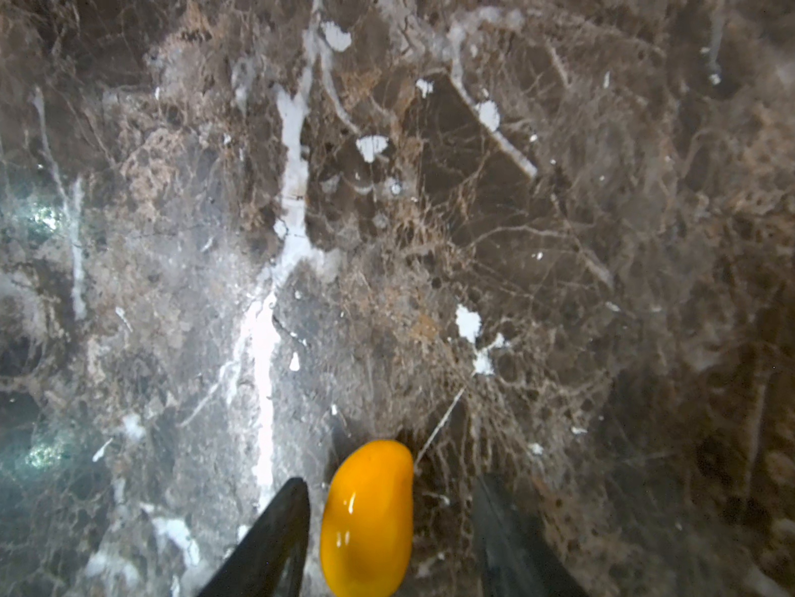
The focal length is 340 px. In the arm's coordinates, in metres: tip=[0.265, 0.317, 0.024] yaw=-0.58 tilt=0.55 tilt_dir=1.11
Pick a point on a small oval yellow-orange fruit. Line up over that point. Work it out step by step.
Small oval yellow-orange fruit: at (366, 526)
Going straight down, the gripper lands at: (387, 492)
Gap right in the picture: about -0.004 m
Gap up in the picture: about -0.005 m
Picture right, in the arm's axes = (cos(yaw), sin(yaw)) = (cos(-0.58), sin(-0.58)) = (0.836, -0.548)
Picture up, in the arm's axes = (-sin(yaw), cos(yaw)) = (0.548, 0.836)
Move = gap right * picture right + gap up * picture up = -0.004 * (0.836, -0.548) + (-0.005) * (0.548, 0.836) = (-0.006, -0.002) m
Goal = tip + move = (0.265, 0.317) + (-0.006, -0.002) = (0.259, 0.315) m
Distance to move = sqrt((-0.006)^2 + (-0.002)^2) = 0.006 m
Lined up to begin with (within 0.02 m)? 0.006 < 0.02, so yes
